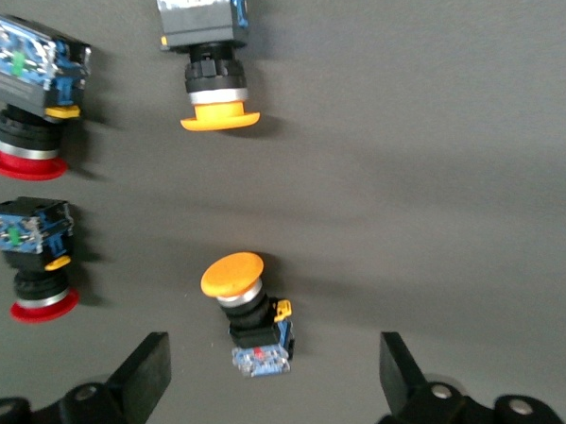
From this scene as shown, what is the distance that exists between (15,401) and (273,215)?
14.8cm

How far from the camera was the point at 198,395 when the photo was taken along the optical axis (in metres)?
0.296

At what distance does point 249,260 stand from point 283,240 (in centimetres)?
2.4

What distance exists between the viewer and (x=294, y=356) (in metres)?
0.266

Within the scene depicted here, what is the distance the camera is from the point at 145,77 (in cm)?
20.2

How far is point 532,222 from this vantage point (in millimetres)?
204

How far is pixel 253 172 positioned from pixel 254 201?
1.8 centimetres

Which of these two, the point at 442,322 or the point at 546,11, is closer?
the point at 546,11

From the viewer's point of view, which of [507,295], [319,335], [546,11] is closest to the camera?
[546,11]

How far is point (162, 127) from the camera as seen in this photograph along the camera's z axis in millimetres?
212

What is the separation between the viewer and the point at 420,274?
22.6cm

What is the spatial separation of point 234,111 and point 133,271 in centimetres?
14.3

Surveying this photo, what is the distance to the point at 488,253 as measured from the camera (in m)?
0.215

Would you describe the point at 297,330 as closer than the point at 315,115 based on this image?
No

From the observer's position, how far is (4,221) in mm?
219

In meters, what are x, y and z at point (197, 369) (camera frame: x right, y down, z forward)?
(-0.067, 0.123, 0.284)

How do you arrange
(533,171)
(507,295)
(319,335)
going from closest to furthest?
(533,171) → (507,295) → (319,335)

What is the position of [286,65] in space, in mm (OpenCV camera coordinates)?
(2, -76, 190)

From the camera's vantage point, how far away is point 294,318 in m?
0.253

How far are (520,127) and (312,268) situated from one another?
14.1 centimetres

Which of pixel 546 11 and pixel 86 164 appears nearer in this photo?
pixel 546 11

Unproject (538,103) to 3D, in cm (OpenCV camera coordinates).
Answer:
(12.9, -5.5, 18.0)

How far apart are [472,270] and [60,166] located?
0.254 metres
